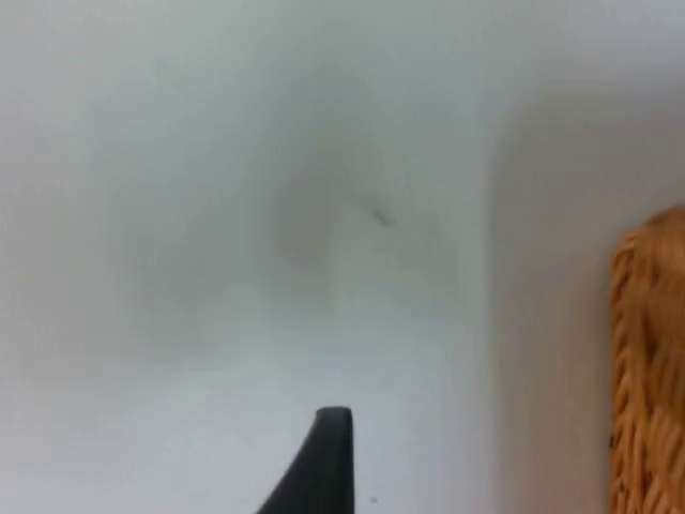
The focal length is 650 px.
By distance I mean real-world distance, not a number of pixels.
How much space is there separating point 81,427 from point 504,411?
125 mm

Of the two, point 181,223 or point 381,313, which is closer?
point 181,223

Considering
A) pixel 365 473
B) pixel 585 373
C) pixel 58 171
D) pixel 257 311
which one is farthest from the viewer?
pixel 585 373

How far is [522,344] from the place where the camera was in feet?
0.68

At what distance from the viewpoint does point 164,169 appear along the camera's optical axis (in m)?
0.15

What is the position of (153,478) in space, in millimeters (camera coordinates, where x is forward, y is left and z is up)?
(161, 47, -51)

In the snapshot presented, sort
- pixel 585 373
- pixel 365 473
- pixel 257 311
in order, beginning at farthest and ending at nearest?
pixel 585 373
pixel 365 473
pixel 257 311

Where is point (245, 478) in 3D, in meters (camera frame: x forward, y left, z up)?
(0.172, 0.026, -0.055)

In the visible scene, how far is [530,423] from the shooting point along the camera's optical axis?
215 mm

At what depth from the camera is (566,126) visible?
0.648 ft

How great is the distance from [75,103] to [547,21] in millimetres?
128

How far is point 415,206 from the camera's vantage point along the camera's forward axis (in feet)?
0.59

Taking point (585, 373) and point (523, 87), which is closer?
point (523, 87)

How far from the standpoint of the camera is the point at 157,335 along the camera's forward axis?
6.07 inches

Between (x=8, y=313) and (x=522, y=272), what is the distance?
0.14m

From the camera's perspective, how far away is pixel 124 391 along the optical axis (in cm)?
15.3

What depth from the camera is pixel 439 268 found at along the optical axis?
7.36 inches

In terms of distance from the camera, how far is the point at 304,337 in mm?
172

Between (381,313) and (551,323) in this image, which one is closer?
(381,313)

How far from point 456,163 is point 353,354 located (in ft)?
0.20

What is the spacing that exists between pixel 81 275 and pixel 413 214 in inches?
3.36

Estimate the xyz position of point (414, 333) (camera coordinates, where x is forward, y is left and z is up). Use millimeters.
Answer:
(188, -19, -19)

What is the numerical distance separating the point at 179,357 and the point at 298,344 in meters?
0.03
